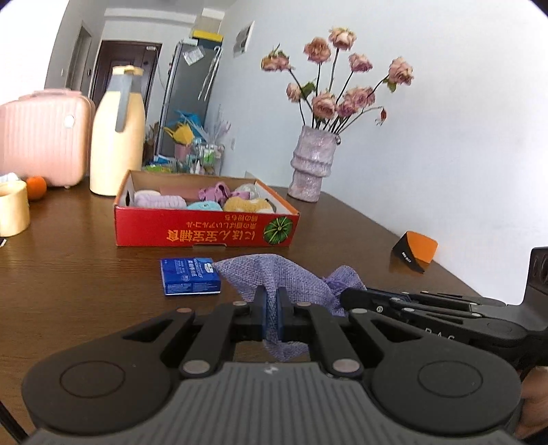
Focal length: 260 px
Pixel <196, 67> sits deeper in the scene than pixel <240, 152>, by 2 ft.
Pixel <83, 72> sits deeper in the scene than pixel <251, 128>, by 3 ft.
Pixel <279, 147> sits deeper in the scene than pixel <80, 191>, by 3 ft.
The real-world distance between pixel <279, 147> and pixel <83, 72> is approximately 12 ft.
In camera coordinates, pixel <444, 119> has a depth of 2 ft.
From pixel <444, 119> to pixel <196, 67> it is 10 ft.
